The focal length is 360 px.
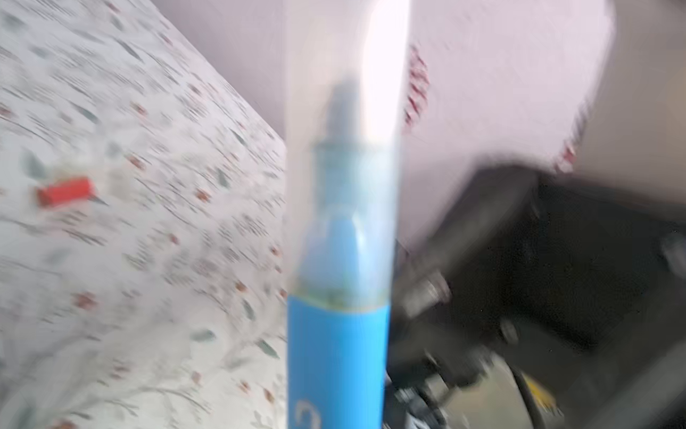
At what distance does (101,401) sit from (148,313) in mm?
72

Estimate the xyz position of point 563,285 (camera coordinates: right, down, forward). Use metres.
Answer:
(0.077, 0.023, 0.126)

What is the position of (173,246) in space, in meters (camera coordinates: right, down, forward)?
(-0.167, 0.030, 0.346)

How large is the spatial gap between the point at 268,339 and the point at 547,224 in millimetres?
297

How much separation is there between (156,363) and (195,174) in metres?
0.228

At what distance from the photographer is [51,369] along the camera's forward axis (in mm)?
220

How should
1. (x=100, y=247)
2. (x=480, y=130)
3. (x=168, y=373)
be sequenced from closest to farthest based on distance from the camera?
(x=168, y=373) → (x=100, y=247) → (x=480, y=130)

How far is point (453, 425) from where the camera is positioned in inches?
18.83

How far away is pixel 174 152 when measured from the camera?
43.2 centimetres

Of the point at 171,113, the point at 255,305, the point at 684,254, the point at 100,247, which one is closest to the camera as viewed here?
the point at 684,254

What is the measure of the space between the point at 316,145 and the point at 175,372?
290mm

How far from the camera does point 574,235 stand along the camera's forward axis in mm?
121

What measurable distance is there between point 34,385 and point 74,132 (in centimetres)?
23.4

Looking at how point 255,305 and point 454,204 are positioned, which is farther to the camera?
point 255,305

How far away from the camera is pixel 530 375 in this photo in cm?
13.2

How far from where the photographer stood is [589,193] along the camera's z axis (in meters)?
0.116

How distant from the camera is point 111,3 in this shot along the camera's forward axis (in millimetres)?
534

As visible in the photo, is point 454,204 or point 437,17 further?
point 437,17

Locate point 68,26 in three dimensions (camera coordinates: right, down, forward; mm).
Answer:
(-329, -210, 437)

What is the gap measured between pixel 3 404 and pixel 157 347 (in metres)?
0.095

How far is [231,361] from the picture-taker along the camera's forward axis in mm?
313

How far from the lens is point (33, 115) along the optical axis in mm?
327

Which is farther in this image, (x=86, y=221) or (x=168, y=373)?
(x=86, y=221)
